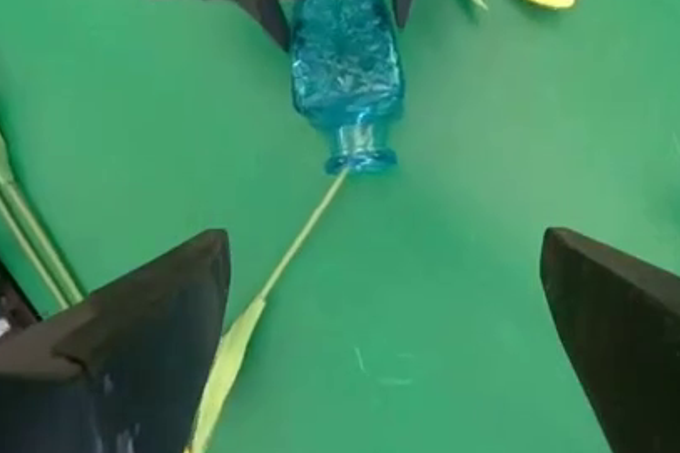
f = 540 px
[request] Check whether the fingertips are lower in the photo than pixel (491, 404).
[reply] no
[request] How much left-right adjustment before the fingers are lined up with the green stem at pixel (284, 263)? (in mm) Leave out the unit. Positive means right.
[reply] -51
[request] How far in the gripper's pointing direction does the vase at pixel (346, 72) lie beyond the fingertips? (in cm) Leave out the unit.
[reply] 24.9
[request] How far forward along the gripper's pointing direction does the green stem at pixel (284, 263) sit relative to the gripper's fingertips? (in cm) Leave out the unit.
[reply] 24.3
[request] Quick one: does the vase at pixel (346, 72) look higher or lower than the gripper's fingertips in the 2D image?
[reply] higher
